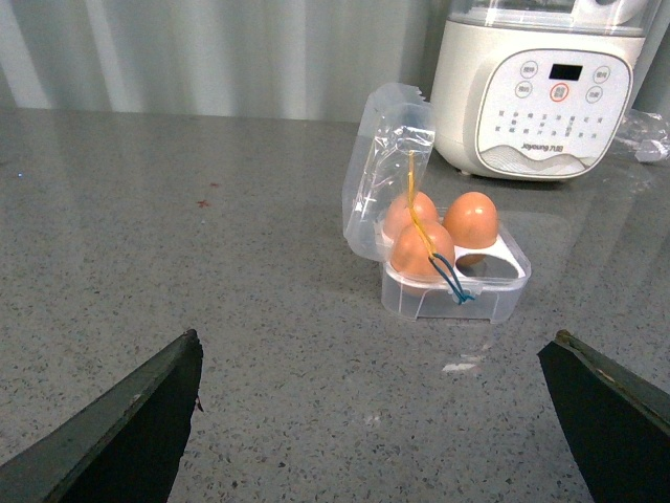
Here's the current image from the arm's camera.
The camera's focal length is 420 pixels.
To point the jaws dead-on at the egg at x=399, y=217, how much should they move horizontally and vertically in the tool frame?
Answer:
Right by 3.6 cm, down by 5.0 cm.
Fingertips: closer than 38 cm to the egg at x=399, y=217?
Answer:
Yes.
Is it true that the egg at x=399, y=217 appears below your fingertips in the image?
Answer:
No.
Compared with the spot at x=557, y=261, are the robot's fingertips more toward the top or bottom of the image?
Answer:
Bottom.
